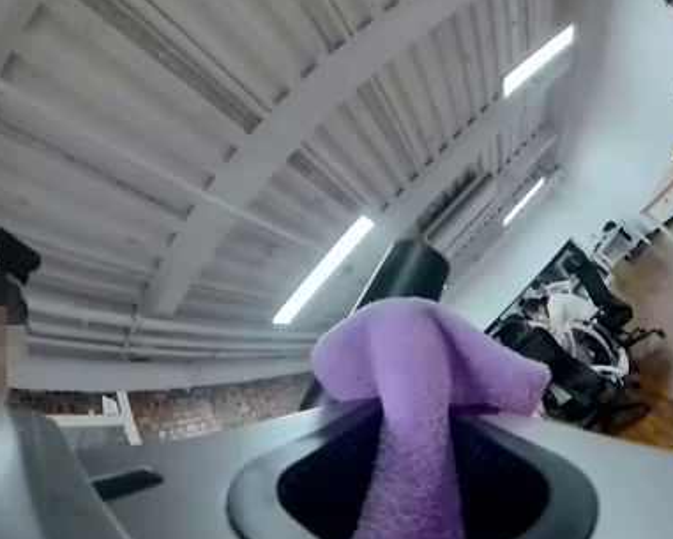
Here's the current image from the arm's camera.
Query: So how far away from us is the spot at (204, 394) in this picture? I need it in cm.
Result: approximately 223cm
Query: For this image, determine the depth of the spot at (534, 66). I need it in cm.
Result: approximately 150cm
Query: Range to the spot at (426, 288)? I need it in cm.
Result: approximately 15cm
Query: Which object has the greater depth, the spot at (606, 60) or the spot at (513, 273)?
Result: the spot at (513, 273)
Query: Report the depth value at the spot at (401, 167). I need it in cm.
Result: approximately 259cm
